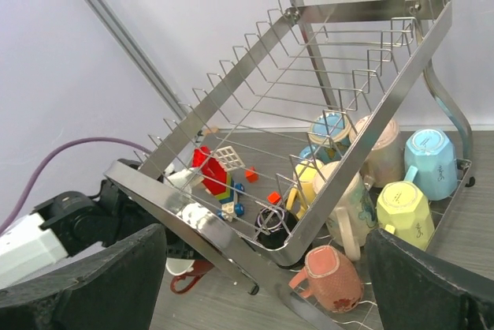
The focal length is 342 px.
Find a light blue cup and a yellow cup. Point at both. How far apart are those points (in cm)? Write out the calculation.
Light blue cup: pixel (430, 162), depth ≈ 53.0 cm
Yellow cup: pixel (405, 213), depth ≈ 48.5 cm
Offset in the image plane ≈ 9.6 cm
Depth offset = 53.0 − 48.5 = 4.5 cm
Distance = √(offset in the image plane² + depth offset²) = √(9.6² + 4.5²) = 10.6 cm
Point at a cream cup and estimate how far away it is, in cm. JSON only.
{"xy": [347, 206], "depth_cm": 52.3}
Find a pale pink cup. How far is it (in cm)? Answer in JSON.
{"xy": [383, 154], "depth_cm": 58.1}
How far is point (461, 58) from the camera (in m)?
0.621
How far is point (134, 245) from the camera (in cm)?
11.8
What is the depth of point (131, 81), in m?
0.934
